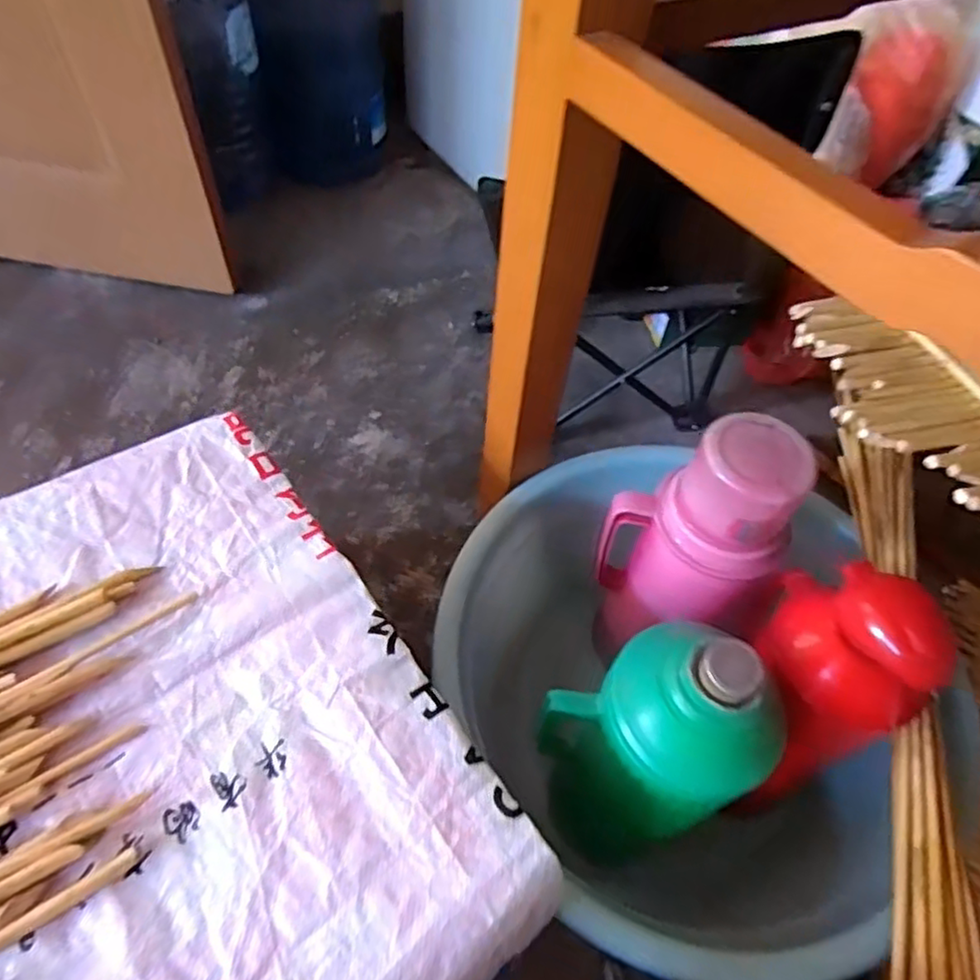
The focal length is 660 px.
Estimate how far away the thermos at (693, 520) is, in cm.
64.2
